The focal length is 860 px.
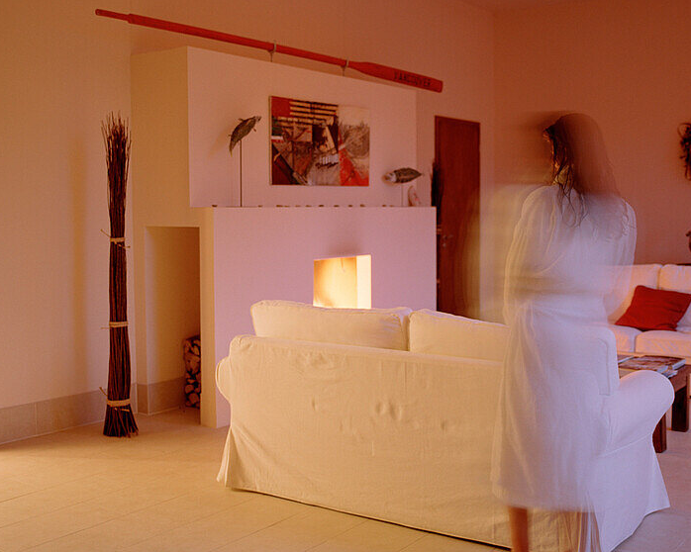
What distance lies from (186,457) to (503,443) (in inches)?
84.7

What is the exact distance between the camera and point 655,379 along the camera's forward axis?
377cm

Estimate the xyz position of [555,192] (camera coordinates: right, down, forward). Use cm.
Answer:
(71, -28, 294)

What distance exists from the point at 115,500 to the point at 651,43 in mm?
7091

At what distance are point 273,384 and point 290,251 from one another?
207cm

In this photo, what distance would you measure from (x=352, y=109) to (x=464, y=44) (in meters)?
2.85

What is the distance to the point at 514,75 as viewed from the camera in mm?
9524

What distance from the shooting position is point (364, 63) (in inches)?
289

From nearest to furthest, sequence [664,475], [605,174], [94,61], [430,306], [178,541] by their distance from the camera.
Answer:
[605,174], [178,541], [664,475], [94,61], [430,306]

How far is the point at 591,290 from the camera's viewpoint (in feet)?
9.77

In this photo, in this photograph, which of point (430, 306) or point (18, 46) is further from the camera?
point (430, 306)

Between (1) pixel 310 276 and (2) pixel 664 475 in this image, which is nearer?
(2) pixel 664 475

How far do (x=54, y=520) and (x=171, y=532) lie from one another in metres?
0.56

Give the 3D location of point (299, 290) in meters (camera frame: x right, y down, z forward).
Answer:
(-0.32, 0.10, 5.95)

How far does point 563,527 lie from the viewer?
10.6 ft

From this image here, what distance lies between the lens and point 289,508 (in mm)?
3864

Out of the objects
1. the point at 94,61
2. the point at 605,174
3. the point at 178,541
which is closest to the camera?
the point at 605,174

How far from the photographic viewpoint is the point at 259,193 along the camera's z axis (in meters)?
6.00

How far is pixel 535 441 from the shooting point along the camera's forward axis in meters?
3.04

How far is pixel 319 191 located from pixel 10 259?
2418mm

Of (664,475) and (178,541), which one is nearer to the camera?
(178,541)

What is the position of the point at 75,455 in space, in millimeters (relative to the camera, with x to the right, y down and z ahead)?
(-1479, 984, 4704)

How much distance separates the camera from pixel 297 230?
5.93m
